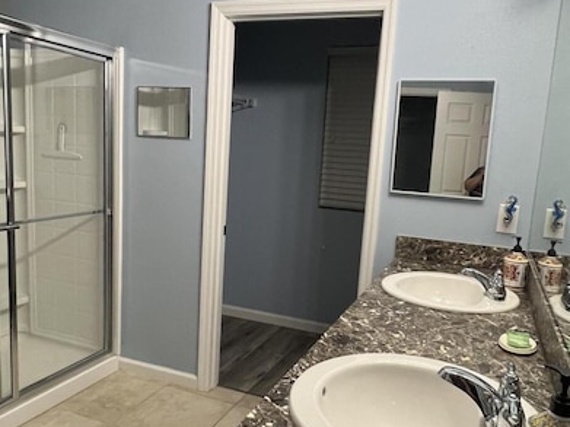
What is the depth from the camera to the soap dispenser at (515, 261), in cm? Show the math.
Edge pixels: (518, 237), (511, 289)
Actual size parallel to the image plane ≈ 18.8 cm
Size in pixels = √((518 − 511)² + (289 − 237)²) = 52 px
Focal length ≈ 480 px
Distance = focal length × actual size / size in pixels = 480 × 18.8 / 52 = 173.5 cm
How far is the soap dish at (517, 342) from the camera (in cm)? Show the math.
Edge pixels: (498, 339), (537, 345)
Actual size parallel to the image plane ≈ 10.0 cm
Size in pixels = √((537 − 498)² + (345 − 339)²) = 39 px
Distance = focal length × actual size / size in pixels = 480 × 10.0 / 39 = 123.1 cm
